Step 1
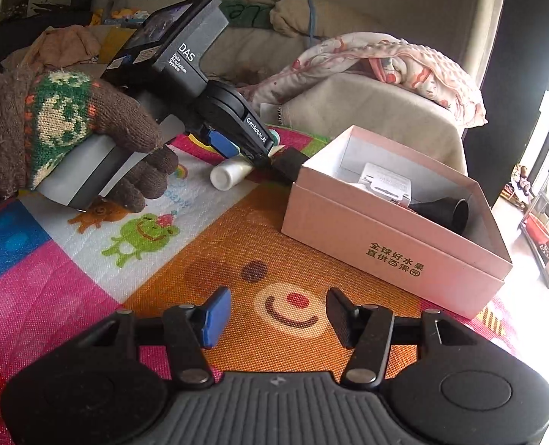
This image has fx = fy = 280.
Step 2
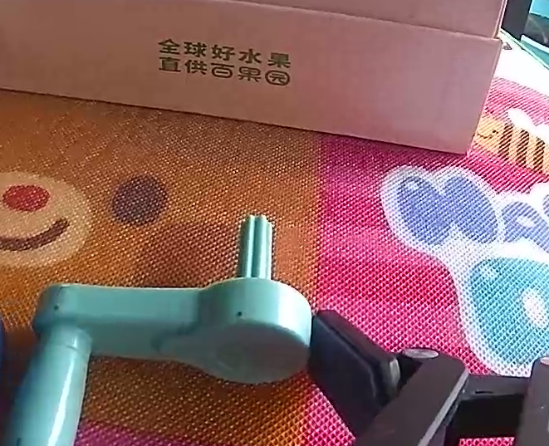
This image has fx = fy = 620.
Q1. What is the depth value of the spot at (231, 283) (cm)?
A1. 14.0

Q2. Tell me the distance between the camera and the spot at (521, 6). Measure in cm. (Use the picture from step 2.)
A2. 106.2

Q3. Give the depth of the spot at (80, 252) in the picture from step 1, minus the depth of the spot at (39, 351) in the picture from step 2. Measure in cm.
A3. 4.5

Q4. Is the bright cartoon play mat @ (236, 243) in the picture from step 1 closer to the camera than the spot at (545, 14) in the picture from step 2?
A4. yep

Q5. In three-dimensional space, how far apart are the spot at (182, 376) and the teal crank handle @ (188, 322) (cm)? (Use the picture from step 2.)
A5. 2.3

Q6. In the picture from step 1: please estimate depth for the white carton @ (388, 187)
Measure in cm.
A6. 32.2

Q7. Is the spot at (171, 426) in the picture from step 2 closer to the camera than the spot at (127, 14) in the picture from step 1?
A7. yep

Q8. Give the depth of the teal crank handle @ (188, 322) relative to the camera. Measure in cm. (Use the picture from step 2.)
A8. 14.2

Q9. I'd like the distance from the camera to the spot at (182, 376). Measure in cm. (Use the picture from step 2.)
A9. 15.7

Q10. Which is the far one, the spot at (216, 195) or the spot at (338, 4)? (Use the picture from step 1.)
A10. spot at (338, 4)

